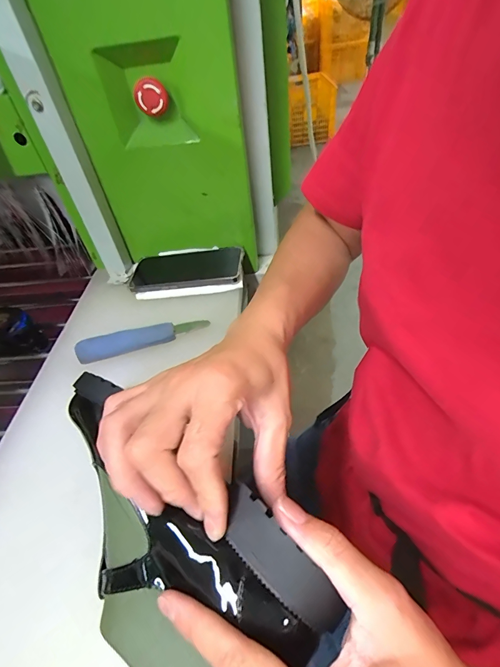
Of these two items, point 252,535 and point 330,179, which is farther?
point 330,179

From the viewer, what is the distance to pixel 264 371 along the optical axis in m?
0.242

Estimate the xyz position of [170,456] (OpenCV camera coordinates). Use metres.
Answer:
(-0.045, 0.069, 0.200)

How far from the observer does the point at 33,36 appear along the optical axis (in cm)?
37.4

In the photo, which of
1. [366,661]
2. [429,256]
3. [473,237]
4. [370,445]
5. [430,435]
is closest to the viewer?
[366,661]

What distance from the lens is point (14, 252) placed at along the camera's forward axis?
65.4cm

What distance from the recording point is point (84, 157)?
448mm

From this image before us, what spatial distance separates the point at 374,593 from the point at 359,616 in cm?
1.3

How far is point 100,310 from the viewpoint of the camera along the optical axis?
0.478m

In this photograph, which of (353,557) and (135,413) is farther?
(135,413)

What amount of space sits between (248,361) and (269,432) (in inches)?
2.00

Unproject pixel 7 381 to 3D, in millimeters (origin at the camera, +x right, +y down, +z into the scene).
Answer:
(-514, 101, 753)

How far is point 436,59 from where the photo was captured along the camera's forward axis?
0.768 feet

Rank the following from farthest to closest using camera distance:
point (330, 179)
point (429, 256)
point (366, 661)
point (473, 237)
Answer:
point (330, 179)
point (429, 256)
point (473, 237)
point (366, 661)

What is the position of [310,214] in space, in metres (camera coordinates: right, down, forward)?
(0.071, -0.139, 0.417)

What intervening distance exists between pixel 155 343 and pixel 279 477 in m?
0.241

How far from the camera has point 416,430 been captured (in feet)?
0.889

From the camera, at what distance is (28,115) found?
0.445 meters

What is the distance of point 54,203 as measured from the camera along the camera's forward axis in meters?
0.507

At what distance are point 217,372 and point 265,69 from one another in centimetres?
41.4

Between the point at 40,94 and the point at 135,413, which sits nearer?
the point at 135,413

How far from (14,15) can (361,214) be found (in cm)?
38.8

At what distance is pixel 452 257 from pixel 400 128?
11.3cm
